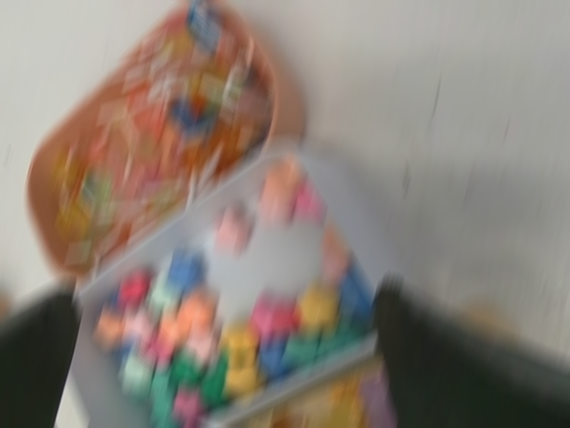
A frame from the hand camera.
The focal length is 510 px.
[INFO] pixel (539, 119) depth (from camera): 24cm.
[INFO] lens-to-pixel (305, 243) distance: 28cm.
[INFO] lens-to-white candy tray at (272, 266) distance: 29cm.
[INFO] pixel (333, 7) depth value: 28cm.
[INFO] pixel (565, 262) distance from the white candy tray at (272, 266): 14cm.
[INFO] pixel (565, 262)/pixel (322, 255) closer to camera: Pixel (565, 262).
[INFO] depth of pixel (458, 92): 25cm.
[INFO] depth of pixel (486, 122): 25cm.
